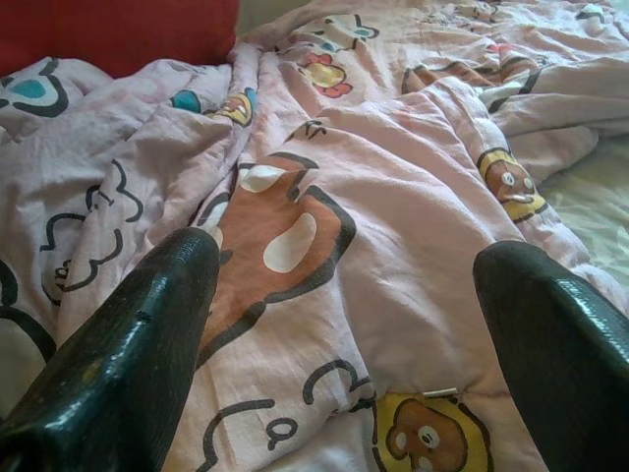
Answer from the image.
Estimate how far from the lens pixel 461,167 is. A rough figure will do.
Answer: 14 inches
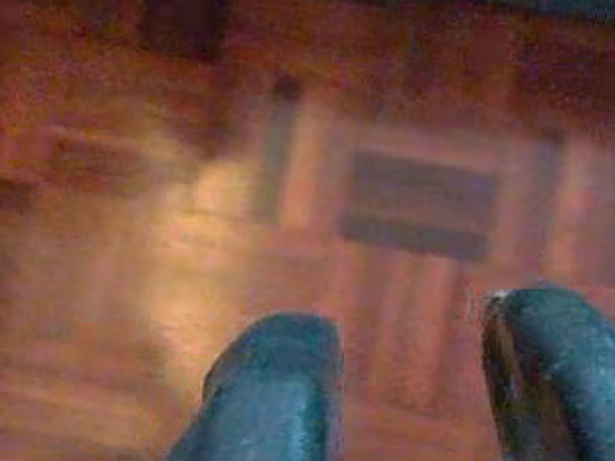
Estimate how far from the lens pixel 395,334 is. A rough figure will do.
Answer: 27 inches
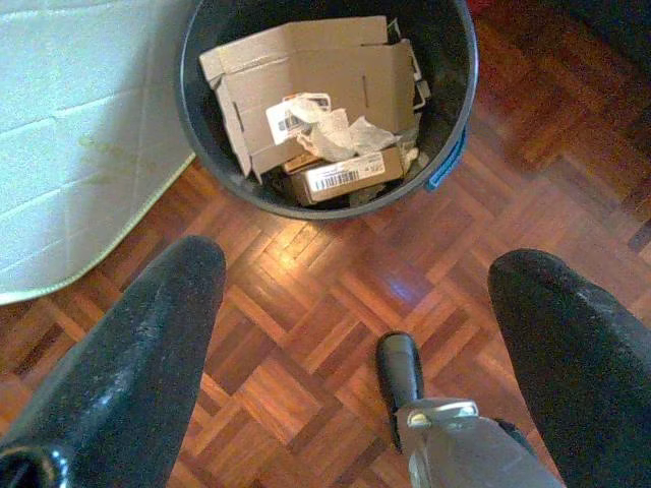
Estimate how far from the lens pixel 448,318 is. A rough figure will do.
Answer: 26 inches
